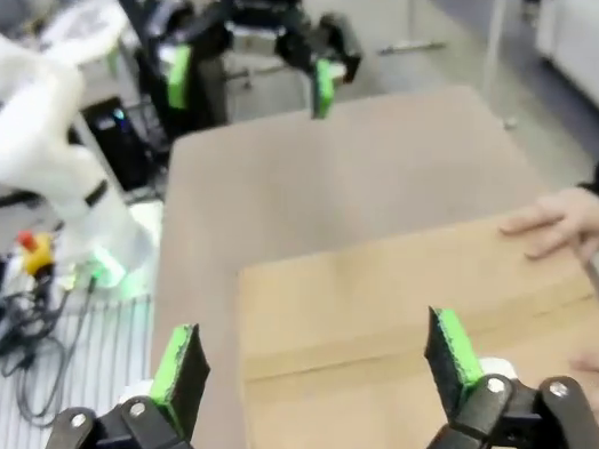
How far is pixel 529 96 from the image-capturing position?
2.104 metres

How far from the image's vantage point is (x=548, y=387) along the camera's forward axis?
0.281ft

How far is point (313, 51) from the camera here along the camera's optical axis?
0.266m

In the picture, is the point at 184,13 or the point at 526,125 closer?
the point at 184,13

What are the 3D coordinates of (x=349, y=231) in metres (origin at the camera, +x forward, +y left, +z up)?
(0.574, -0.069, -0.009)

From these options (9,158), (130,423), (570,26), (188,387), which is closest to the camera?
(130,423)

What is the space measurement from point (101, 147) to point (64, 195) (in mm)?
1356

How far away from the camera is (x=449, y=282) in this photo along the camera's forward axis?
37.9 cm

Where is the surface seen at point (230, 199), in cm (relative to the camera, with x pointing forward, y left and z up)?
(65.2, 10.9, 4.0)

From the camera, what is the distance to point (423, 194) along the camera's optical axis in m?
0.597

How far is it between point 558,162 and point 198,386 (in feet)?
6.844

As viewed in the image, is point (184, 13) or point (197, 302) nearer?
point (184, 13)

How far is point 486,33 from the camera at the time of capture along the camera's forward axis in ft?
8.639

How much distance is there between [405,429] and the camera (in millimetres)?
293

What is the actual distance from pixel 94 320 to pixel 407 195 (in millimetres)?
590

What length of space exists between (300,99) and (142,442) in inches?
93.05

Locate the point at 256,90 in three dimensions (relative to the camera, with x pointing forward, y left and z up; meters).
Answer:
(2.468, 0.262, 0.820)

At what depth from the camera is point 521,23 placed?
2.790 metres

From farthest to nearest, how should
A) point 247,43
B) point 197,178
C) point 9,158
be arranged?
point 197,178
point 9,158
point 247,43

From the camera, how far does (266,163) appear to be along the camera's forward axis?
27.35 inches

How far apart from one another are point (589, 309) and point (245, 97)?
2.347 metres

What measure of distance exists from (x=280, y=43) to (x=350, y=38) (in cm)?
5.0
